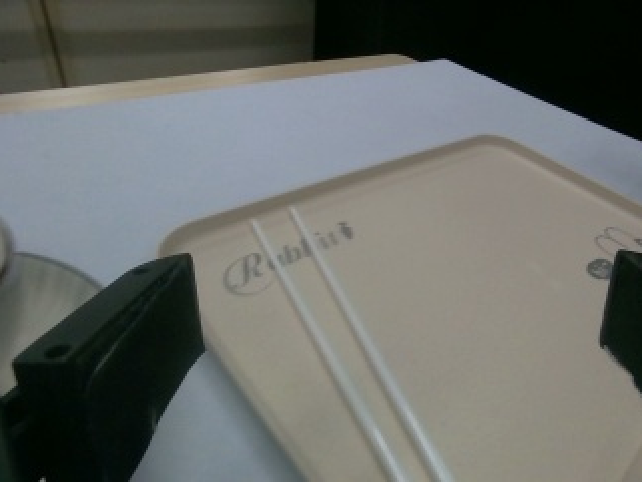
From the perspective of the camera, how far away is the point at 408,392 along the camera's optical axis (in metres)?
0.212

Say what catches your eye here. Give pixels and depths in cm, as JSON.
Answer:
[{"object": "chopsticks", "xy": [332, 352], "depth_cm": 22.3}]

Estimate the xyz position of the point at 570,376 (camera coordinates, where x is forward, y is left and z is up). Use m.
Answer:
(0.229, -0.138, -0.075)

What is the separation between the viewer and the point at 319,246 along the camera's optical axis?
0.964 feet

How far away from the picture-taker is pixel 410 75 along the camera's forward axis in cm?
61.0

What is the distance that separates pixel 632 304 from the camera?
0.259ft

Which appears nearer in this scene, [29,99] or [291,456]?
[291,456]

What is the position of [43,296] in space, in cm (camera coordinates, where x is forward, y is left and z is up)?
(21.2, 12.8, -2.6)

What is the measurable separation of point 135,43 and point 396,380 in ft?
5.279

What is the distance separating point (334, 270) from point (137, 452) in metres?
0.210

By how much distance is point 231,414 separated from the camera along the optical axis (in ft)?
0.652

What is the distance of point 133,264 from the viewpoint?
0.872 feet

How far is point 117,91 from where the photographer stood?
0.522 metres

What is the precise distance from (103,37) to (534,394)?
162.4 cm

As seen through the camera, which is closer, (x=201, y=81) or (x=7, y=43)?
(x=201, y=81)

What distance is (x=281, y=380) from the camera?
0.211 metres

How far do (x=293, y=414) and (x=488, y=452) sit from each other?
9.0 cm

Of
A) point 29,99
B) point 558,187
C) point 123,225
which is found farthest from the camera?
point 29,99
